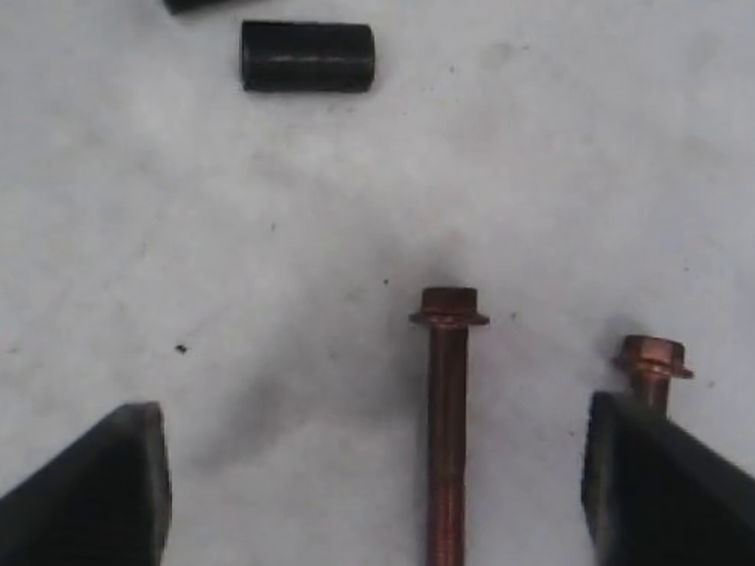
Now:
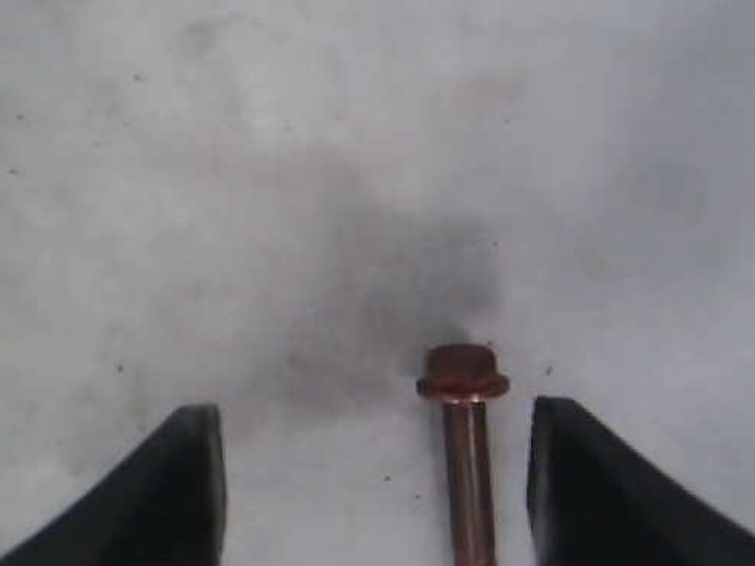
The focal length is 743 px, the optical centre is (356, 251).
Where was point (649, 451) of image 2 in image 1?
out of view
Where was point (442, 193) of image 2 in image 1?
[665, 195]
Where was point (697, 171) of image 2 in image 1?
out of view
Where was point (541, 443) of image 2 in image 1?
on the gripper
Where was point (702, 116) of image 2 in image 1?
out of view
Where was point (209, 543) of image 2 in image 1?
on the gripper
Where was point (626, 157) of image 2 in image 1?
out of view
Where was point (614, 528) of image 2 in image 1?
on the gripper
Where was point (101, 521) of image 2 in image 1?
on the gripper
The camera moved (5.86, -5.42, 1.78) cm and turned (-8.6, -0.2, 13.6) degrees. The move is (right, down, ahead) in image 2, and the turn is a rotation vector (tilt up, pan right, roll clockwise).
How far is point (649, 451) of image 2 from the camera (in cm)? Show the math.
Same point in image 1: out of view, so can't triangulate
Depth by eye ≈ 20.2 cm
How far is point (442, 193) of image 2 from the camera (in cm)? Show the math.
Same point in image 1: (665, 195)
Lens distortion: small
Corrected for the turn = (665, 195) rotated by (8.6, 0.2, -13.6) degrees = (642, 7)
Disparity in x = 642 - 442 = 200 px
Pixels from centre = 642 - 356 = 286 px
Depth = (focal length · move right - pixels from centre · move ahead) / disparity = (743 · 5.86 - 286 · 1.78) / 200 = (4353.98 - 509.08) / 200 = 3844.9 / 200 = 19.2 cm
